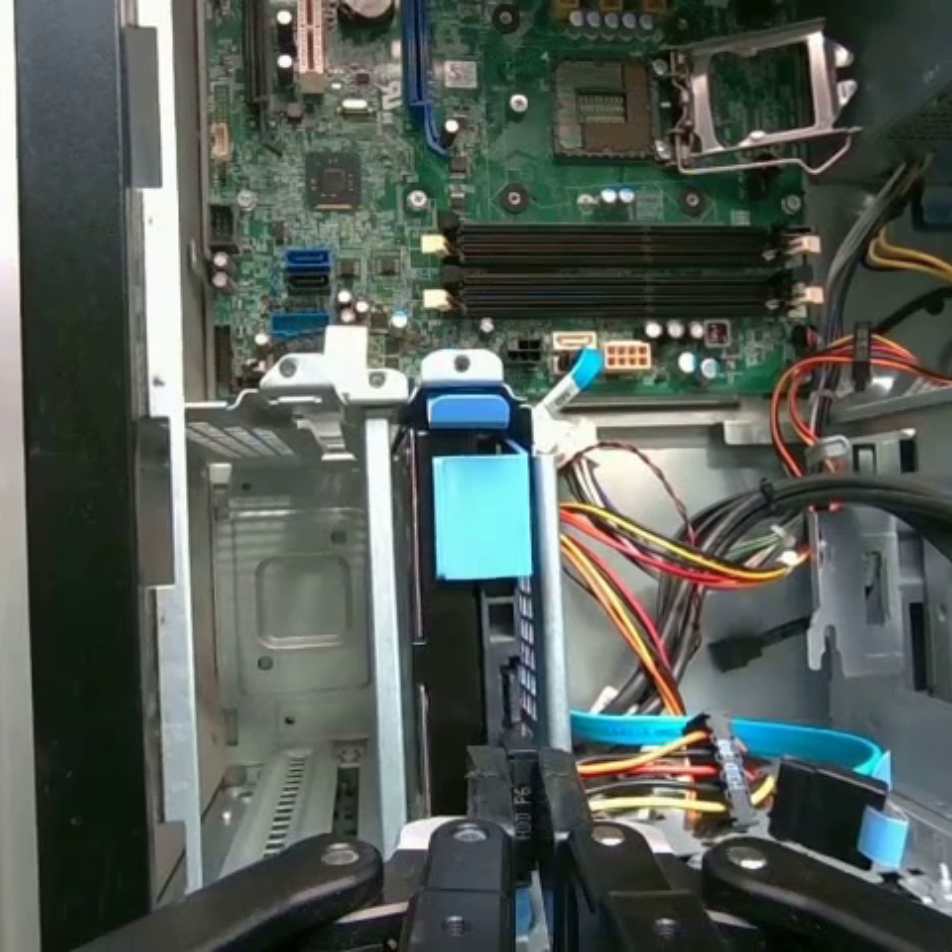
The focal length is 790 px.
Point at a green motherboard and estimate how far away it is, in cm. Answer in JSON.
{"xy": [532, 123], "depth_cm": 31.5}
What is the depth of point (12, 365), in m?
0.306
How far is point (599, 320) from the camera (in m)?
0.313
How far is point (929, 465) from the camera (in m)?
0.266
